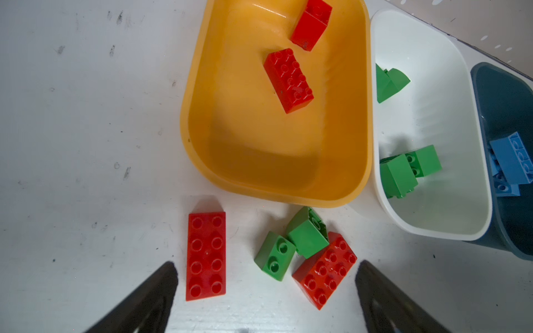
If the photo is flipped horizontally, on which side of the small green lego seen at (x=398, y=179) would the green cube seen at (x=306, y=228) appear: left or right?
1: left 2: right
2
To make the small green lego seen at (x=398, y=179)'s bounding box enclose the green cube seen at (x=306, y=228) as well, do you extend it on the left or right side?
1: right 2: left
2
